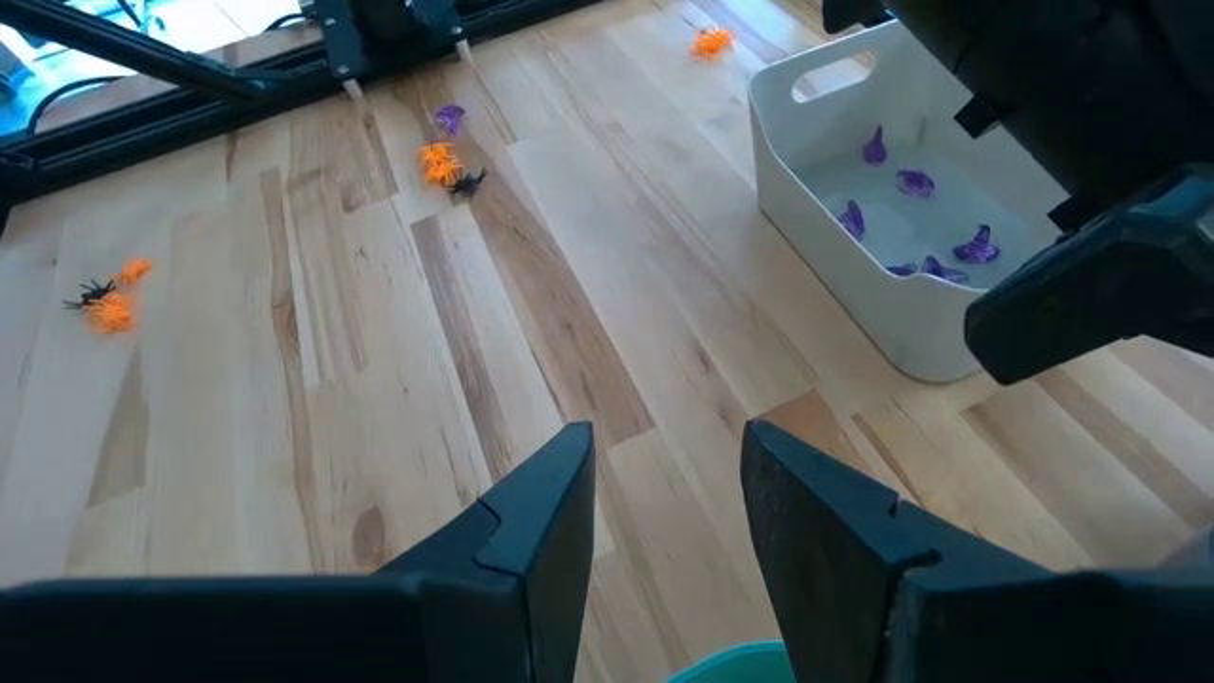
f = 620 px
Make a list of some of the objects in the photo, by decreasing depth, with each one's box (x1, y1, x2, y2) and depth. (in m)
- orange plastic spider: [692, 28, 734, 61], 0.524 m
- orange plastic spider: [417, 142, 455, 169], 0.481 m
- orange plastic spider: [423, 157, 463, 186], 0.465 m
- orange plastic spider: [114, 258, 152, 286], 0.452 m
- orange plastic spider: [85, 292, 135, 334], 0.423 m
- white plastic bin: [749, 23, 1066, 383], 0.398 m

